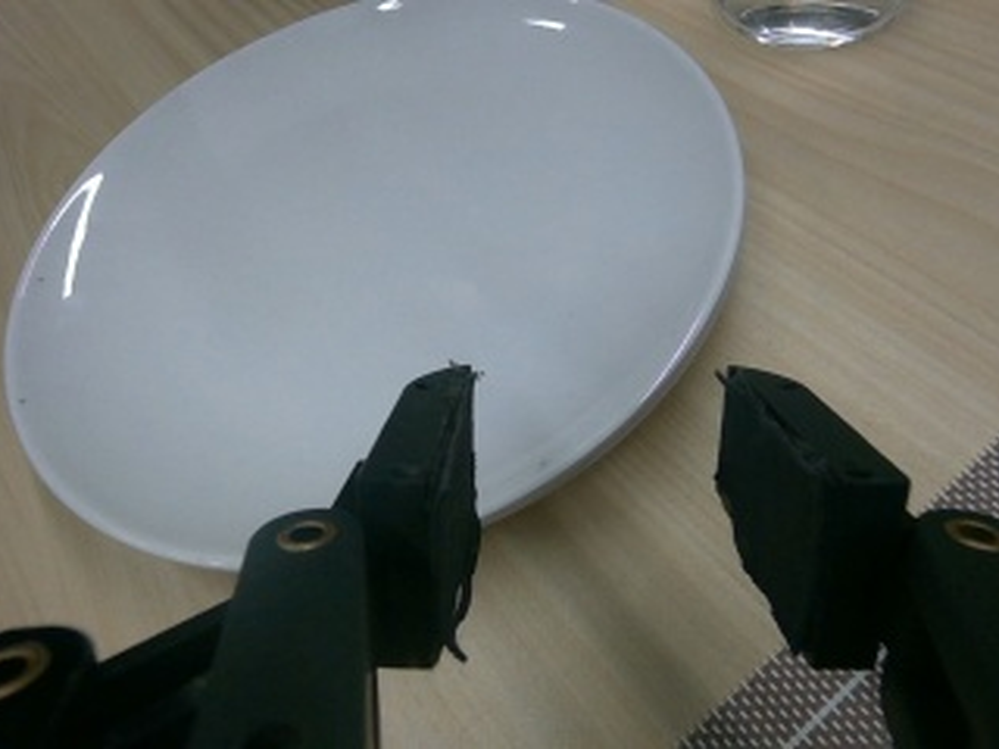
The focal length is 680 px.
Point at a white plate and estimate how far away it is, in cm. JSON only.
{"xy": [426, 191], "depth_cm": 21.0}
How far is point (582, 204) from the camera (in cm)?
19.3
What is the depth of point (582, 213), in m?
0.191
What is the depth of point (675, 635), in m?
0.136
